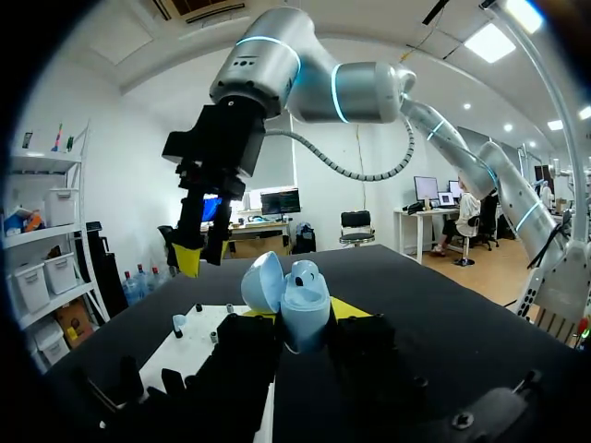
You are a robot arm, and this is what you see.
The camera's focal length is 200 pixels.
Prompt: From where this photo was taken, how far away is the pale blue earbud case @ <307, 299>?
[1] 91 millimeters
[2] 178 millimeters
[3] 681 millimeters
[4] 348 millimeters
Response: 1

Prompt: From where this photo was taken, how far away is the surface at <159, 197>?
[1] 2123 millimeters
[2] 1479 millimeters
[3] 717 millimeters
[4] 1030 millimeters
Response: 1

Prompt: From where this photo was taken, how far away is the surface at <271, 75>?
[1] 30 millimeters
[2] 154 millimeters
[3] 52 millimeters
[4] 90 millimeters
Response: 2

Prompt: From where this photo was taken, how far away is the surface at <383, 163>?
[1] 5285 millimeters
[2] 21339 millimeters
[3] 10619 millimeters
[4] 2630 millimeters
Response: 4

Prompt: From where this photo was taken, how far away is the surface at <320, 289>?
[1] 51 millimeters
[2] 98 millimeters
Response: 2

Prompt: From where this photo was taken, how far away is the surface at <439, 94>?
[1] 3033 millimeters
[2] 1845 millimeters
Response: 2

